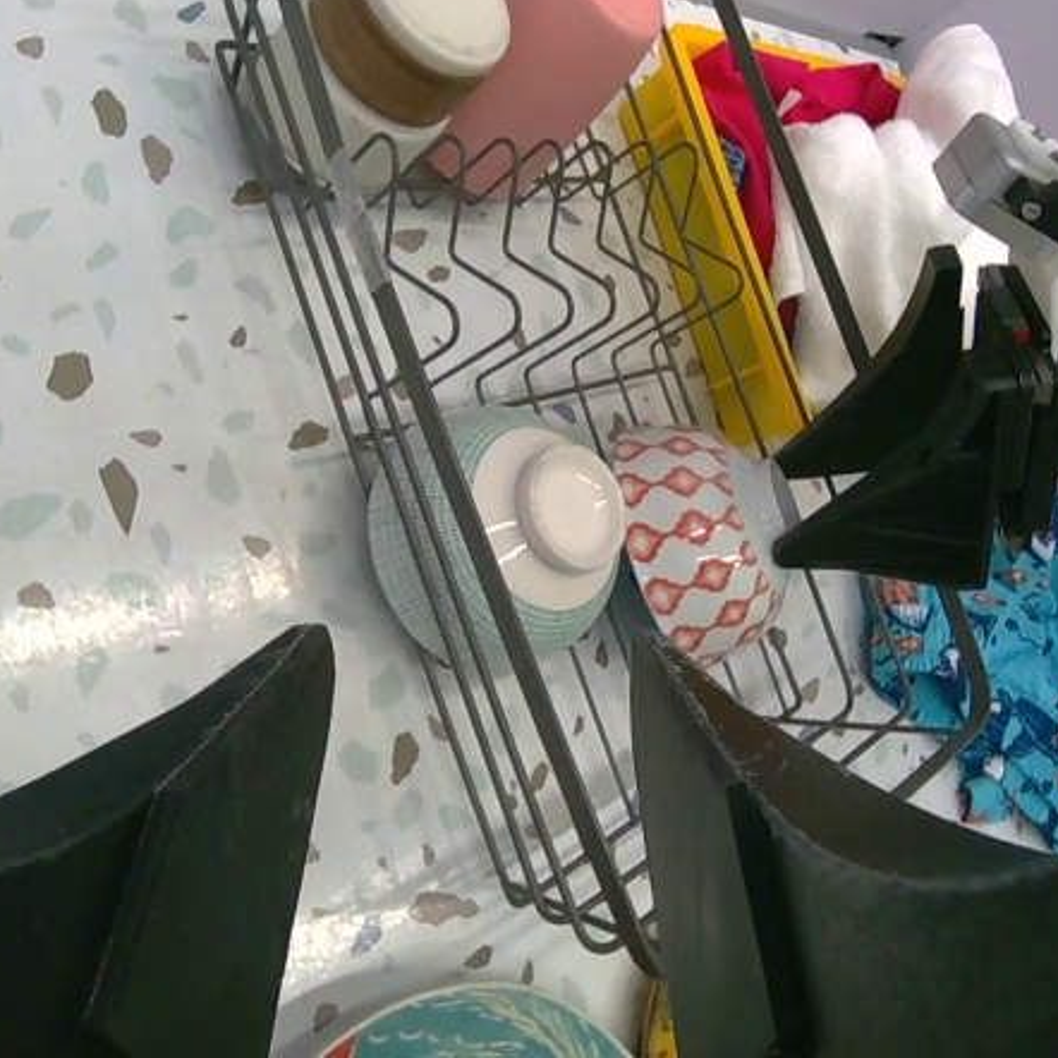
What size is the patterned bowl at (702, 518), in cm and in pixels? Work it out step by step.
Actual size ≈ 10.0 cm
Opposite edges: (686, 428), (722, 657)
Apparent size = √((722 - 686)² + (657 - 428)²) = 232 px
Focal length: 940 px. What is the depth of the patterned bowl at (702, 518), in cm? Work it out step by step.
Distance from the camera = focal length × actual size / apparent size = 940 × 10.0 / 232 = 40.5 cm
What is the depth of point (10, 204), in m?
0.332
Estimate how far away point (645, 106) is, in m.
0.538
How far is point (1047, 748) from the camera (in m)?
0.606
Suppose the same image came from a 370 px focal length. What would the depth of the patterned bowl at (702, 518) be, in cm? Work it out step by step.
Distance from the camera = focal length × actual size / apparent size = 370 × 10.0 / 232 = 15.9 cm
